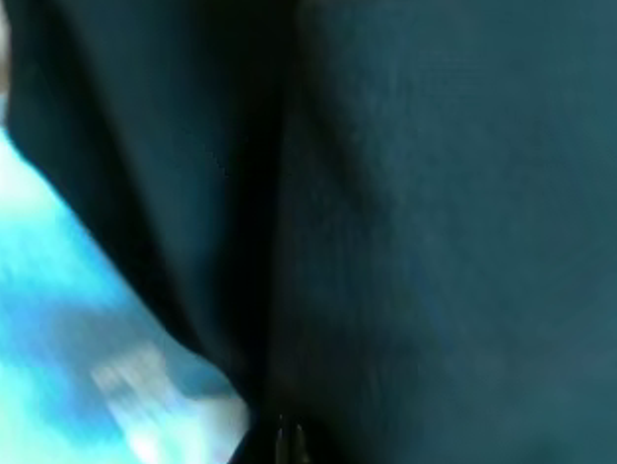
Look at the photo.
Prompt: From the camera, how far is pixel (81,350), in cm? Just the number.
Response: 11.5

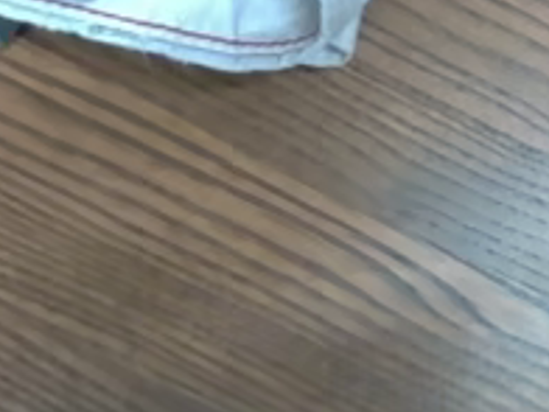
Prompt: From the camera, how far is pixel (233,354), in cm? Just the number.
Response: 27.7

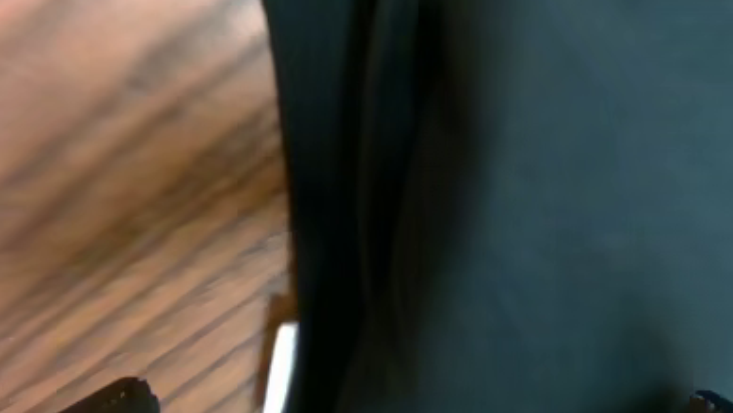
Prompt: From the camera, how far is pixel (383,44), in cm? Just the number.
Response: 12.5

